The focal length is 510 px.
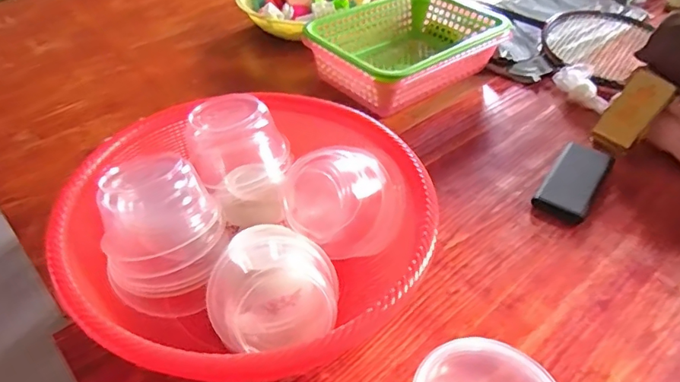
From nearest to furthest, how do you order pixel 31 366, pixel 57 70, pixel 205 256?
1. pixel 205 256
2. pixel 57 70
3. pixel 31 366

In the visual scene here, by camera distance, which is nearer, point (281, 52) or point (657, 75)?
point (657, 75)

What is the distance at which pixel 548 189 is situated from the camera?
65.5 cm

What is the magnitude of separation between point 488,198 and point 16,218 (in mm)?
592

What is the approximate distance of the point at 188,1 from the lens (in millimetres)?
1127

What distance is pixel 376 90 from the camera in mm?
746

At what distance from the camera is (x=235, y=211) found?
0.525 metres

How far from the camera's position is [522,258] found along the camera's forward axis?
589 mm

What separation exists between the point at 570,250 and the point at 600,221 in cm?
7.2

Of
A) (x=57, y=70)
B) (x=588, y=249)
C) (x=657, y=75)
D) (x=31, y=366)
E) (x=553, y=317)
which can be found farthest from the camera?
(x=31, y=366)

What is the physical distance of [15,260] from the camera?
1165 millimetres

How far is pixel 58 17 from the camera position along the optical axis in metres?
1.034

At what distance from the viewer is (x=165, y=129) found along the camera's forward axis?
1.861ft

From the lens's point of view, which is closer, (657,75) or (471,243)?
(471,243)

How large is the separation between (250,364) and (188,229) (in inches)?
6.42

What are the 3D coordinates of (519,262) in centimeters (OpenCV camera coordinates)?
(20.4, 8.1, 58.4)

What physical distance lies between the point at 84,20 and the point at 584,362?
3.523 feet

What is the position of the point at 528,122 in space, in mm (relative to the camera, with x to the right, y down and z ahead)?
(291, -107, 797)

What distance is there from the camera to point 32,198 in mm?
635

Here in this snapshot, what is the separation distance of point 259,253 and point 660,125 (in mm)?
585

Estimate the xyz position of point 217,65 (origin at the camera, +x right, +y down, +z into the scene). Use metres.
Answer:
(-0.229, -0.233, 0.933)

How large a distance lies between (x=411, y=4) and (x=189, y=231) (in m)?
0.674

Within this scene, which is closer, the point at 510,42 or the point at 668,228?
the point at 668,228
